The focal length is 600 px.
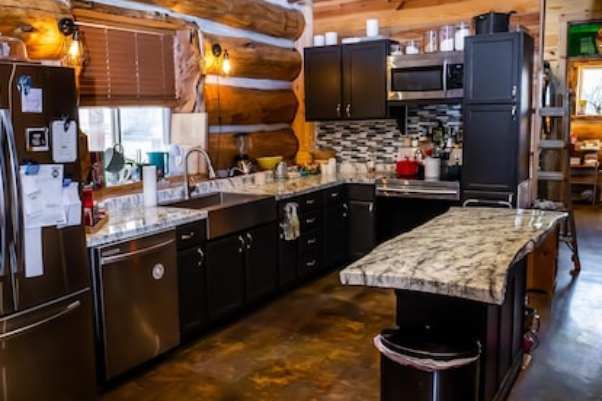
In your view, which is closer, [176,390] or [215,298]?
[176,390]

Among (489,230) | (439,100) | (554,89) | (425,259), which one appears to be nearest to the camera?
(425,259)

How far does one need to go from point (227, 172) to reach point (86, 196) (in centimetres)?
187

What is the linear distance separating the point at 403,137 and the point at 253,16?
1.90 meters

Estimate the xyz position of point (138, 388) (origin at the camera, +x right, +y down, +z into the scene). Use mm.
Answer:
(-928, 1076, 3364)

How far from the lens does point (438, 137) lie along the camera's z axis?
19.0 feet

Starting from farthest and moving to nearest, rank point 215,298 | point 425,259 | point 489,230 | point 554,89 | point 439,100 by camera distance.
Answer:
point 554,89, point 439,100, point 215,298, point 489,230, point 425,259

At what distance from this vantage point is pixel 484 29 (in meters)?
5.11

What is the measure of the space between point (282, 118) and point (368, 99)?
0.90m

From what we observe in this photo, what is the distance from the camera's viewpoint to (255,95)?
553 cm

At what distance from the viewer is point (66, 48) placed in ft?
11.7

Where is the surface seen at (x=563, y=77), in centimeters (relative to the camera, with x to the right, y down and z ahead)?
(297, -139, 701)

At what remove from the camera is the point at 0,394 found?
2569mm

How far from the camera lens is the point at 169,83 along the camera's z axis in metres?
4.53

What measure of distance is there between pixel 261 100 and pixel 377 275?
11.7 feet

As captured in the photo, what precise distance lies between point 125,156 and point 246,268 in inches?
48.5

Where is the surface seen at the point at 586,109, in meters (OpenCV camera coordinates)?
(5.09, -1.63, 11.09)

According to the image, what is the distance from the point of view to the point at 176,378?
3.49 meters

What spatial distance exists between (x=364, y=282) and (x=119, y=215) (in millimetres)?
2034

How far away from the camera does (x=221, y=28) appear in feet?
16.8

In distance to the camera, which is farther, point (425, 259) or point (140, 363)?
point (140, 363)

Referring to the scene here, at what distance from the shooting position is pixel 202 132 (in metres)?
4.84

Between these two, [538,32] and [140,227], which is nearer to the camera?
[140,227]
